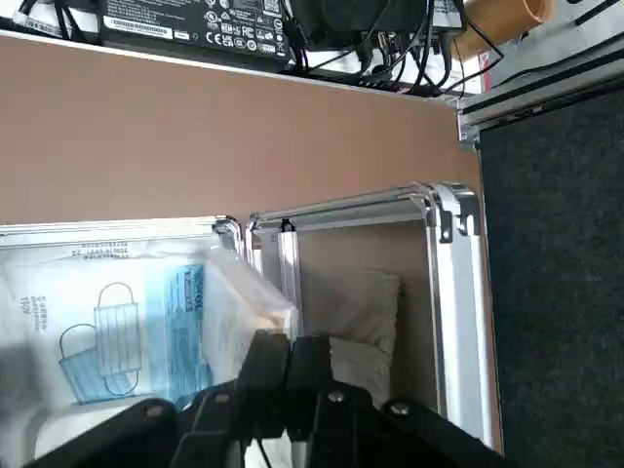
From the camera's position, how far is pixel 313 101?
1.484 feet

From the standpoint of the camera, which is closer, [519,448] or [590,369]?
[590,369]

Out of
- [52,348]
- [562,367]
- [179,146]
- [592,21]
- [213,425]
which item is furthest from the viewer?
[592,21]

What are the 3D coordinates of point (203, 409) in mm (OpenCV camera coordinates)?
(-28, 44, 96)

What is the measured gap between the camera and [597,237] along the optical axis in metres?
0.53

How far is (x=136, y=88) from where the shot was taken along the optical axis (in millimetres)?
349

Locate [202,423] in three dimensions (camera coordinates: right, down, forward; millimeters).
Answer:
(-27, 44, 89)

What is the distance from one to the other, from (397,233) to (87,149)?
283 millimetres

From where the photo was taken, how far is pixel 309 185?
44.5 cm

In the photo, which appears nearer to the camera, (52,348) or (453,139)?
(52,348)

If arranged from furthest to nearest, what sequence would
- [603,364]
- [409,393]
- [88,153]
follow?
[603,364] > [88,153] > [409,393]

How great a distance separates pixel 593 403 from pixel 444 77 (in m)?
0.52

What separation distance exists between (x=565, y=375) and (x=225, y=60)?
0.65 metres

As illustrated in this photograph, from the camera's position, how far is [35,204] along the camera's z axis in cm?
30.6

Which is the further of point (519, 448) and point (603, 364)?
point (519, 448)

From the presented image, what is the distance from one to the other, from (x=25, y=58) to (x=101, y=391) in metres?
0.27

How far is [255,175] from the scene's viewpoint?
40.9cm

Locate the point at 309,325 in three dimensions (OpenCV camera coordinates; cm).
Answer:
(-0.4, 6.3, 27.2)

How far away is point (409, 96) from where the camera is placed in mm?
540

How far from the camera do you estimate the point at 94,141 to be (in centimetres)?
32.9

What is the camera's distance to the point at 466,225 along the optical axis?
15.6 centimetres

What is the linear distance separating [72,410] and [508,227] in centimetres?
63.7

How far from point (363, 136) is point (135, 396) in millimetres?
384
